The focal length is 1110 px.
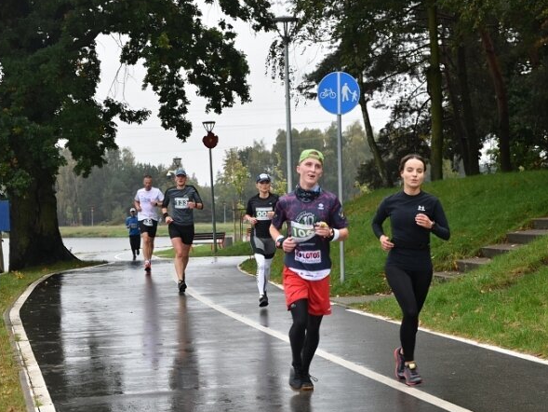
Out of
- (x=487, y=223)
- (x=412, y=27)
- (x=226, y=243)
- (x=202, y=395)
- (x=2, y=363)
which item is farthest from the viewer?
(x=226, y=243)

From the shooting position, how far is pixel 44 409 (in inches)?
316

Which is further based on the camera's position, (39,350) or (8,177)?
(8,177)

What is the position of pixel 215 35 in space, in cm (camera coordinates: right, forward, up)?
(-170, 3223, 493)

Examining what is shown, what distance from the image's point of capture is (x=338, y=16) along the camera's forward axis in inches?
1278

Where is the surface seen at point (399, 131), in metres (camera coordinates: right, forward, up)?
(6.01, 52.91, 3.54)

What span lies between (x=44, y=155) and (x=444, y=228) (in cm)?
2043

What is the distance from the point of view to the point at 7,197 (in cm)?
2968

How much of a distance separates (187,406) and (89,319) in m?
6.68

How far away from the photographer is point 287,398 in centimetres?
831

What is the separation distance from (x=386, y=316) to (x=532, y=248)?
2486mm

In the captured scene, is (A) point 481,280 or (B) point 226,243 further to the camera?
(B) point 226,243

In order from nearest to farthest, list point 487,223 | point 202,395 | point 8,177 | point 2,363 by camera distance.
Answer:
point 202,395
point 2,363
point 487,223
point 8,177

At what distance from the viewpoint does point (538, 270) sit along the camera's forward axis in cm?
1359

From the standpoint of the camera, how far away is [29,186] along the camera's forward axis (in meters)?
30.6

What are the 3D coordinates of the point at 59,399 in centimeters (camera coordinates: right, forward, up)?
(-165, 850, -148)

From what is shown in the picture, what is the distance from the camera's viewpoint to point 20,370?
9.94 m

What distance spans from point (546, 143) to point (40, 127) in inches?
1056

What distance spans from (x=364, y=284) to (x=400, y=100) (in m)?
34.7

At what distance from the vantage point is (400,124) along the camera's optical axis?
52.8 meters

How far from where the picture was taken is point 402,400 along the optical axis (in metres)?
8.06

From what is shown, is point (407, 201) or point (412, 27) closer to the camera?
point (407, 201)

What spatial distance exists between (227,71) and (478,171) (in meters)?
12.9
